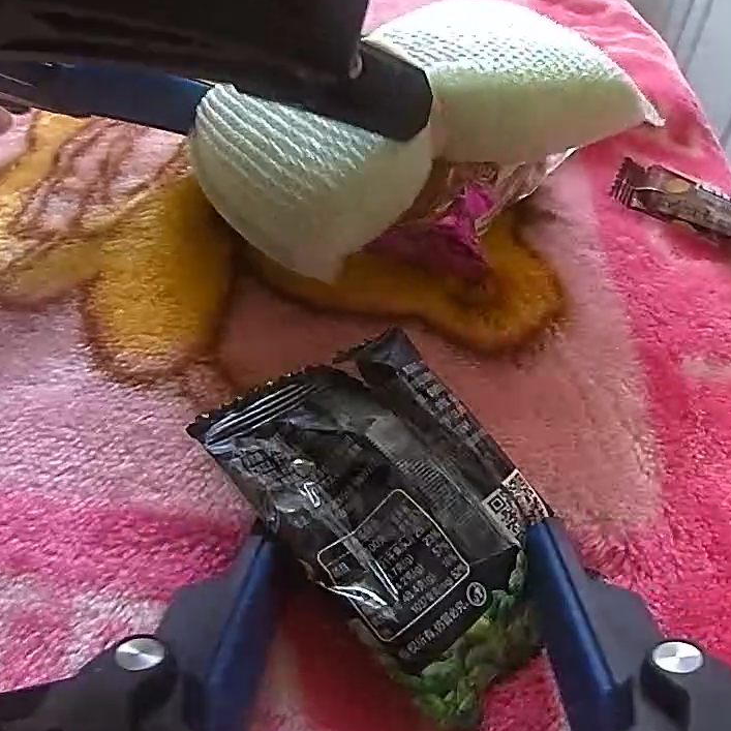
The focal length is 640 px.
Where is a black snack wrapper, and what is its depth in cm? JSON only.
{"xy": [382, 484], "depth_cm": 11.3}
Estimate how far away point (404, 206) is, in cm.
15.0
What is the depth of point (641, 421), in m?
0.15
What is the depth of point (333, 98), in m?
0.12
